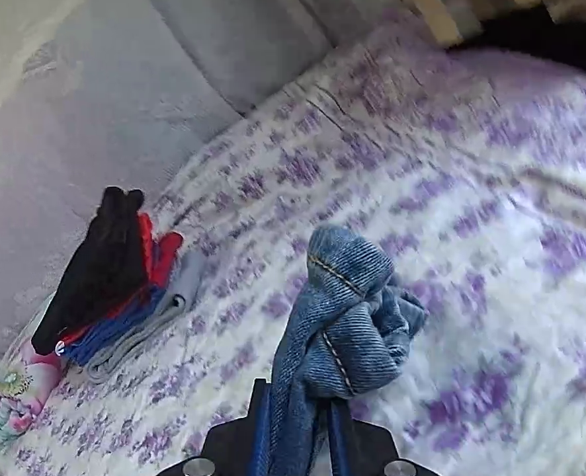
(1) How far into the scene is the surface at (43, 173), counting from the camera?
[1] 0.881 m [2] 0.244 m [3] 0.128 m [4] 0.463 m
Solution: [1]
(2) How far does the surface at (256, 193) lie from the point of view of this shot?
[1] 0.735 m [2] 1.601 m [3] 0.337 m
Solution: [1]
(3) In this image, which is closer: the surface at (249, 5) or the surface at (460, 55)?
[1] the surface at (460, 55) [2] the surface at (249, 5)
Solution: [1]
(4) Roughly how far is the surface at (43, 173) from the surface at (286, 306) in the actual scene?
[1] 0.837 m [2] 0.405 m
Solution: [1]
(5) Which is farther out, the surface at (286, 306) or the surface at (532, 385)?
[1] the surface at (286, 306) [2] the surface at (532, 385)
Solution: [1]
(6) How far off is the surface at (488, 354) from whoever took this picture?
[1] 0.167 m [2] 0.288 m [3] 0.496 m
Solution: [1]
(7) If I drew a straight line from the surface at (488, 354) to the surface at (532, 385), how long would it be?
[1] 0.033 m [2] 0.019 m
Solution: [1]
